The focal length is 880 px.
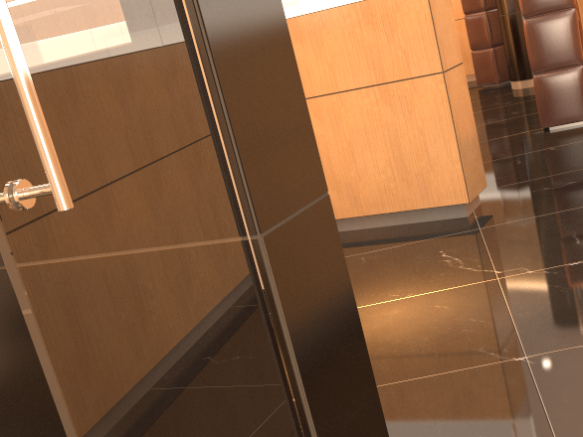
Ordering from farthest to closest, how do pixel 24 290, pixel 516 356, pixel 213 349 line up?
pixel 516 356
pixel 213 349
pixel 24 290

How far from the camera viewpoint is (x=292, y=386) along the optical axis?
7.50 feet

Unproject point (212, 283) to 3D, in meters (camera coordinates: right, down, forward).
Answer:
(-0.17, 0.14, 1.96)

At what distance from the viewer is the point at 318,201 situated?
2469 millimetres

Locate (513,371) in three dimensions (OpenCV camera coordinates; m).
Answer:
(0.83, 0.57, 3.22)

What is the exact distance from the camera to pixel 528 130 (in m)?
8.06

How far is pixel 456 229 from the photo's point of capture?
211 inches

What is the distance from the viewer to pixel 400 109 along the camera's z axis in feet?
18.1

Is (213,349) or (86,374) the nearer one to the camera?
(86,374)

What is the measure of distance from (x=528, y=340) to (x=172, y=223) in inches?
81.6

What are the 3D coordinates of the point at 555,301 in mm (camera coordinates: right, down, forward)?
(1163, 365, 3793)

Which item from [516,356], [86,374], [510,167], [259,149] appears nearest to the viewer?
[86,374]

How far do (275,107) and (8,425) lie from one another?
138cm

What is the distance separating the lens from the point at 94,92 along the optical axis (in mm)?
1651

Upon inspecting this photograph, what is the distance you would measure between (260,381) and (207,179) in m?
0.50

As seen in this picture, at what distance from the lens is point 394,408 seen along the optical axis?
3.19m

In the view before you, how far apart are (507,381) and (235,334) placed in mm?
1490

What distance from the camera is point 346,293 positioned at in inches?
100

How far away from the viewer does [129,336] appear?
162 centimetres

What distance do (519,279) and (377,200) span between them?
5.69 ft

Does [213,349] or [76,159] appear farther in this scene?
[213,349]

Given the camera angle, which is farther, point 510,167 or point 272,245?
point 510,167

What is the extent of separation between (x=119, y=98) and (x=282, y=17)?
0.80m
